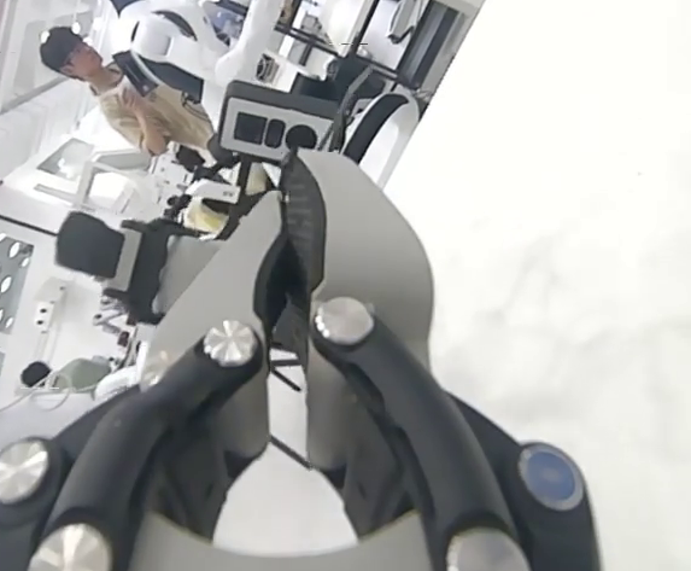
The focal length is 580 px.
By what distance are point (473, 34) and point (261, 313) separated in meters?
0.555

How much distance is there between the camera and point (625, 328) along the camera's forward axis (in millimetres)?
290

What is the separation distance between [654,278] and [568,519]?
0.806 feet

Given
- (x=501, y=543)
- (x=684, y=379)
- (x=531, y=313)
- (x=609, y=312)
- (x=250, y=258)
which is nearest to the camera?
(x=501, y=543)

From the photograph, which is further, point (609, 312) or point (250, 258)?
point (609, 312)

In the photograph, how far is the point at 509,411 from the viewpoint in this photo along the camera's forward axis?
0.354 metres

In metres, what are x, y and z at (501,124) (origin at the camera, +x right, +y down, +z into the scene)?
(0.132, -0.138, 0.455)

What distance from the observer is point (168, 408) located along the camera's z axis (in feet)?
0.254

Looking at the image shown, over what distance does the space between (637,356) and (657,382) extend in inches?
0.65

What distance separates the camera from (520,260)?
38.4 cm

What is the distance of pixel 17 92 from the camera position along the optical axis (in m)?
4.893

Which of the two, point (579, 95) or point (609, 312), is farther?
point (579, 95)

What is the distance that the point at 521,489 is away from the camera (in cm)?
7.5

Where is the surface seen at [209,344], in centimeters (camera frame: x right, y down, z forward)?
(-2.1, 0.8, 8.8)

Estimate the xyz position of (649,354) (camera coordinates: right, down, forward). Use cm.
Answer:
(14.1, 2.8, 27.4)

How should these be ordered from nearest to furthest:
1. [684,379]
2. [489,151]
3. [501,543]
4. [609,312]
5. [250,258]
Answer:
[501,543] → [250,258] → [684,379] → [609,312] → [489,151]

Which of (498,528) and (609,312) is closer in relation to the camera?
(498,528)

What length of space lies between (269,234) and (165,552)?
6.8 cm

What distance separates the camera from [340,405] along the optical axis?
0.090m

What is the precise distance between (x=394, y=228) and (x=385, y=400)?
0.134 ft

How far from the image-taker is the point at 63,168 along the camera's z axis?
5.169m

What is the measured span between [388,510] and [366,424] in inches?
0.45

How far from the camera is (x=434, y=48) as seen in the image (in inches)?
80.01
